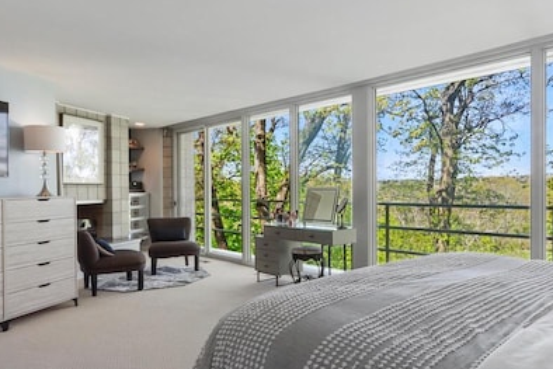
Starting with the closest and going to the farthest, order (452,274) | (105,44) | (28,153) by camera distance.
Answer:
(452,274) < (105,44) < (28,153)

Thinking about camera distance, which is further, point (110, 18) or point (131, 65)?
point (131, 65)

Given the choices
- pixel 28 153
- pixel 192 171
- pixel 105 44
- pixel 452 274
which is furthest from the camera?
pixel 192 171

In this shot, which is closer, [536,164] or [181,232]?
[536,164]

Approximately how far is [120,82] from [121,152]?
2.55 meters

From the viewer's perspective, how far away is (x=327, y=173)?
20.1 ft

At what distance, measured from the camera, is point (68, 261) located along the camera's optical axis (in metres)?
4.24

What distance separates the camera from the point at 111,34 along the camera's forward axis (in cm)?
338

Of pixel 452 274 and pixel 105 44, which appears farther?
pixel 105 44

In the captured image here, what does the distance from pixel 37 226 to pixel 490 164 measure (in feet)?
16.6

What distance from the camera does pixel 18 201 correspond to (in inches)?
149

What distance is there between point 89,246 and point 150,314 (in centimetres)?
122

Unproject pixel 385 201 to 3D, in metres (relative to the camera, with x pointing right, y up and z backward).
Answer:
(1.48, -0.23, -5.67)

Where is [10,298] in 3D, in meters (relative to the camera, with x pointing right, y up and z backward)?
(-2.12, -0.92, -3.67)

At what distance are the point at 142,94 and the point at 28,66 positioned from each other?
1.39m

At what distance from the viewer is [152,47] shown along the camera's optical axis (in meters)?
3.67

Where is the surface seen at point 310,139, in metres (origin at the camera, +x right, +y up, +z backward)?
(0.52, 0.66, -6.32)

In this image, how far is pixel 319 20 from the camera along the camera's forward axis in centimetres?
300

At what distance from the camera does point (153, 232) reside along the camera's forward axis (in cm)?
610

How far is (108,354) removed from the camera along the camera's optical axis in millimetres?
2966

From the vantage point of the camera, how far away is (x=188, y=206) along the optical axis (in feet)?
25.8

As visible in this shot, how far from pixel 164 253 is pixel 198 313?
185 centimetres

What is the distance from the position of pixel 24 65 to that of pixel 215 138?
3.56 metres
